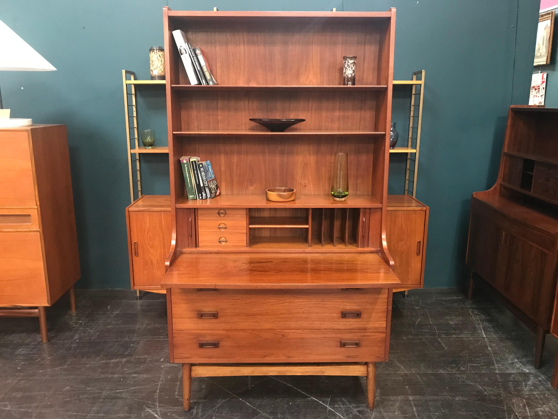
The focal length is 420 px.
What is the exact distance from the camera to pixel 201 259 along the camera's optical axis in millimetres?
2275

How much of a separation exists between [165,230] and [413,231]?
1.69m

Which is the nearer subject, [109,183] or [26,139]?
[26,139]

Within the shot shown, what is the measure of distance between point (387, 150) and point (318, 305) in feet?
2.88

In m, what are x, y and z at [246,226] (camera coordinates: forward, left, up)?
(2.38, 0.18, -0.10)

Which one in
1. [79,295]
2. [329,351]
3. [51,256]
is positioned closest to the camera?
[329,351]

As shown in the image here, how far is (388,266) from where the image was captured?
218cm

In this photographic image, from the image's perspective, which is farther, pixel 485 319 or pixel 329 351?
pixel 485 319

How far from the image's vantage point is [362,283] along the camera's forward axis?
1.97 m

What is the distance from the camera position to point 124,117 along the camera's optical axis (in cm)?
309

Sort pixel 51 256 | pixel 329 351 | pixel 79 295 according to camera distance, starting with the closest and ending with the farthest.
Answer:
pixel 329 351 < pixel 51 256 < pixel 79 295

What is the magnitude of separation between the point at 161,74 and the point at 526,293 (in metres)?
2.66

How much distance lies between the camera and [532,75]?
13.9 feet

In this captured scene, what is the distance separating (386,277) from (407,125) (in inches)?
59.3

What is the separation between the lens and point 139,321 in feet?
9.73

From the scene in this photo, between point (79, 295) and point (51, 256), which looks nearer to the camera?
point (51, 256)

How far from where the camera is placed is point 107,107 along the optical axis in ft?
10.1

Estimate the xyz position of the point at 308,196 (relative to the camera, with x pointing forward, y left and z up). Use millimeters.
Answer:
(2537, -175, 79)

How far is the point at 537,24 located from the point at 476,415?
9.01ft

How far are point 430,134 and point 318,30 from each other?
1278 mm

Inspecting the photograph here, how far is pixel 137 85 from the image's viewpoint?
3.02 meters

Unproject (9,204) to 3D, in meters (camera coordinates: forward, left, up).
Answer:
(2.55, 1.62, 0.03)

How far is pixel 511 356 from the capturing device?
101 inches
